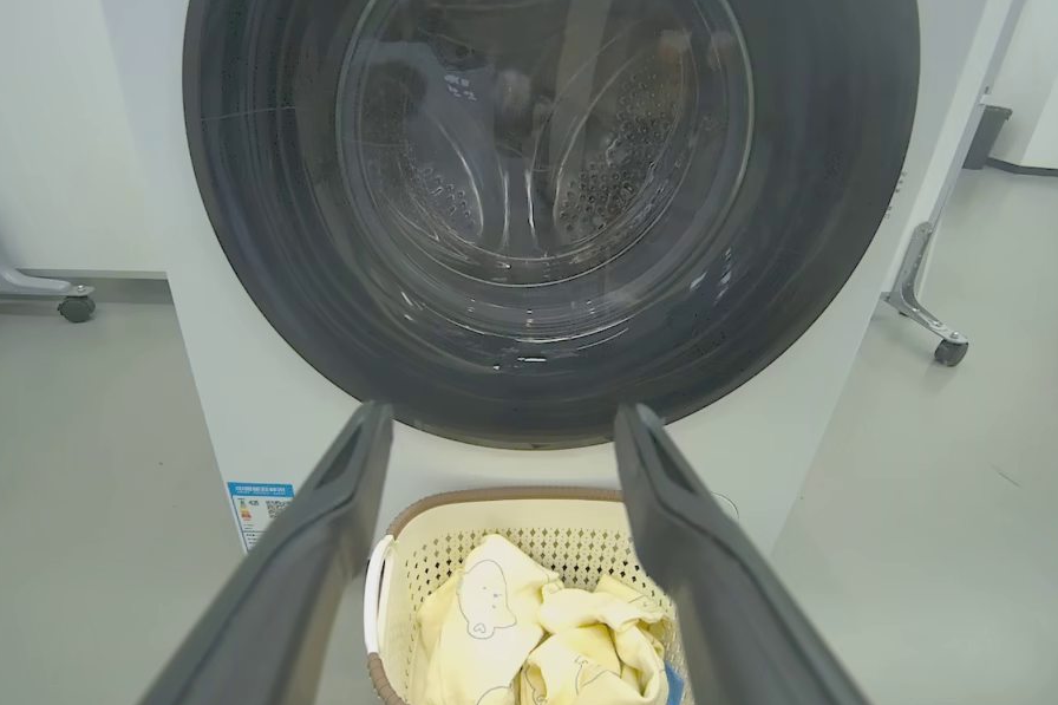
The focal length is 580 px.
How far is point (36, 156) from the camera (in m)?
1.015
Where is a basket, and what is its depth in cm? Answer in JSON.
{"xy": [563, 523], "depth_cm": 58.1}
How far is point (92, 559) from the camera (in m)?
0.642
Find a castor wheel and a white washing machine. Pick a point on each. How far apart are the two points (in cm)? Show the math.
Castor wheel: at (74, 308), depth ≈ 110.9 cm
White washing machine: at (521, 139), depth ≈ 45.1 cm
Offset across the image ≈ 84.5 cm
Depth offset = 110.9 - 45.1 = 65.8 cm
Straight-line distance = √(offset across the image² + depth offset²) = √(84.5² + 65.8²) = 107.1 cm
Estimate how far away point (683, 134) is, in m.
0.422
